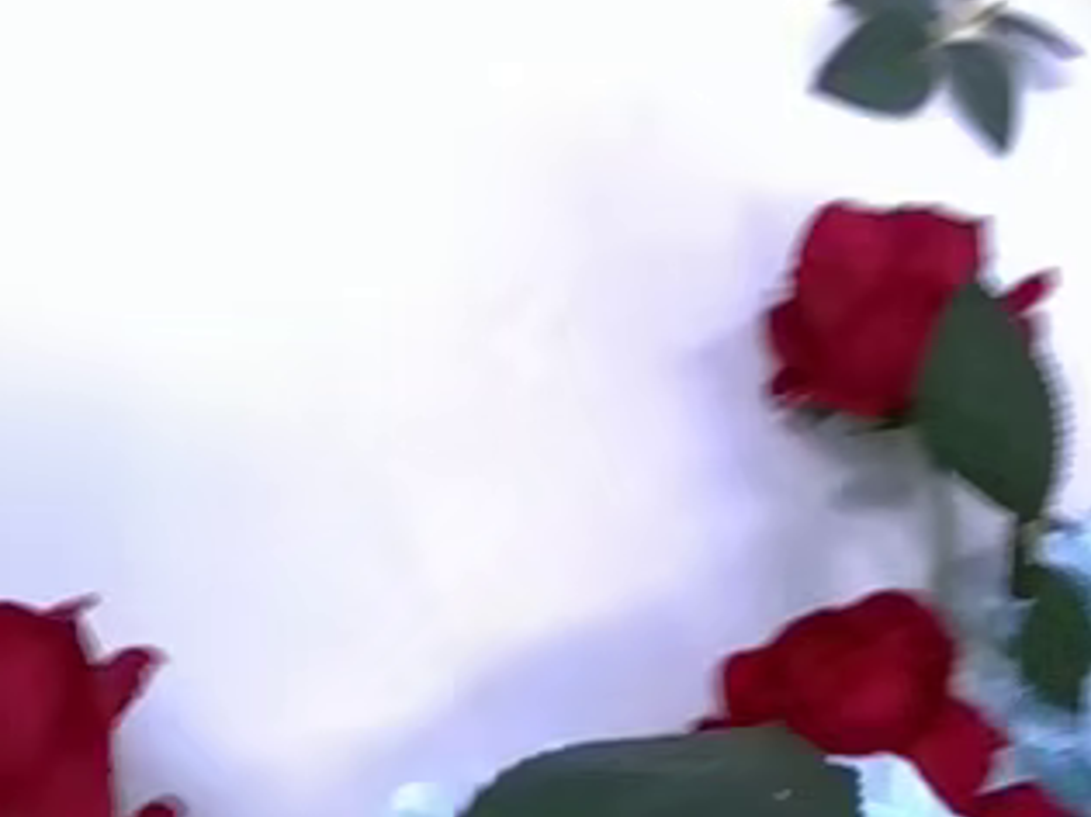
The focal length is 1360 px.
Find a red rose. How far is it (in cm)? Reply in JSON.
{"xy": [864, 309], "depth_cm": 41.3}
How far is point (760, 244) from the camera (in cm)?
48.1
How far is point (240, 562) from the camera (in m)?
0.343
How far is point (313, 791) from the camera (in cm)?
32.5
